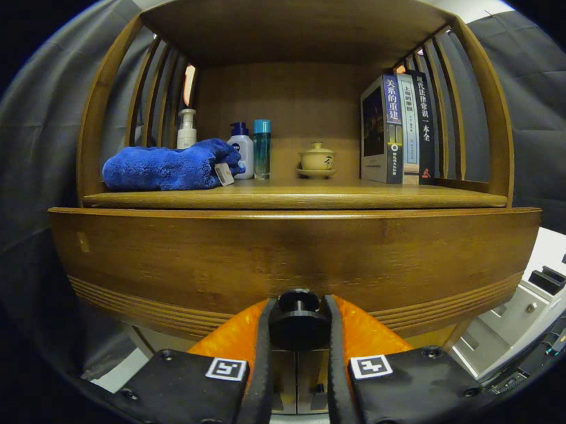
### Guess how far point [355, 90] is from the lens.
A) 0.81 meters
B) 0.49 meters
B) 0.49 meters

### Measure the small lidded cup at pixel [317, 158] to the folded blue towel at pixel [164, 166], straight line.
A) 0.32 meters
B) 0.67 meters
A) 0.32 meters

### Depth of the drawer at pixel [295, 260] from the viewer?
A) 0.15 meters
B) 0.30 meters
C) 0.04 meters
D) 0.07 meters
A) 0.15 meters

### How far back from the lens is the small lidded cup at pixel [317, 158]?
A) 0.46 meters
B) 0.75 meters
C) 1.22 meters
A) 0.46 meters

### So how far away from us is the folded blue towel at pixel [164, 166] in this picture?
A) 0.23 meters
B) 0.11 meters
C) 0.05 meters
A) 0.23 meters

